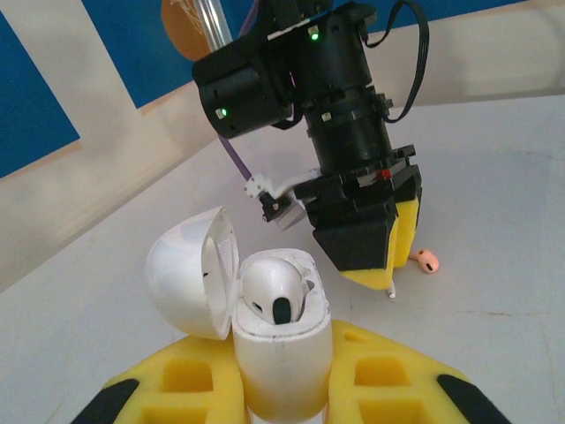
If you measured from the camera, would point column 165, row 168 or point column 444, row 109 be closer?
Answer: point column 444, row 109
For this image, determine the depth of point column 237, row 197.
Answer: approximately 52.4 cm
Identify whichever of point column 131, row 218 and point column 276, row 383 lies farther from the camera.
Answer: point column 131, row 218
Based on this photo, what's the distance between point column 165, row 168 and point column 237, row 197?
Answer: approximately 27.8 cm
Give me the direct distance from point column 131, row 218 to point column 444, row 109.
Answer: approximately 55.0 cm
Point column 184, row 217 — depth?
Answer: approximately 51.5 cm
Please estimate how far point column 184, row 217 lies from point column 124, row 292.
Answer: approximately 14.6 cm
